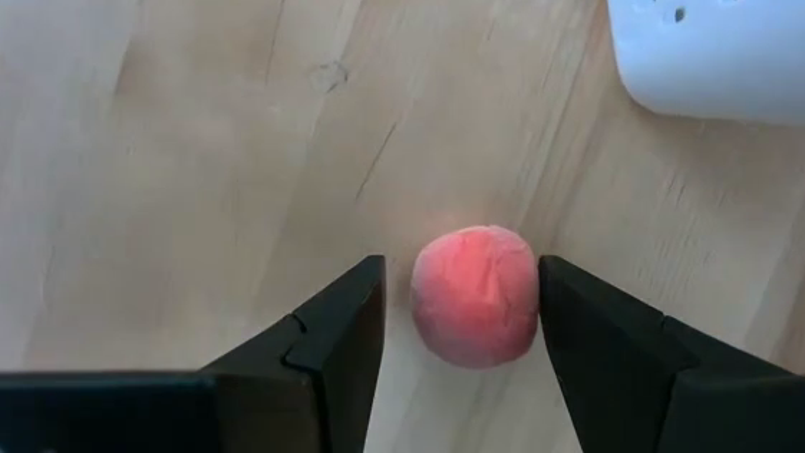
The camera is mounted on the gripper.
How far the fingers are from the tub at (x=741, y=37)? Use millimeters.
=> 70 mm
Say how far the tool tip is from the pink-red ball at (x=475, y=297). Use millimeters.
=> 9 mm
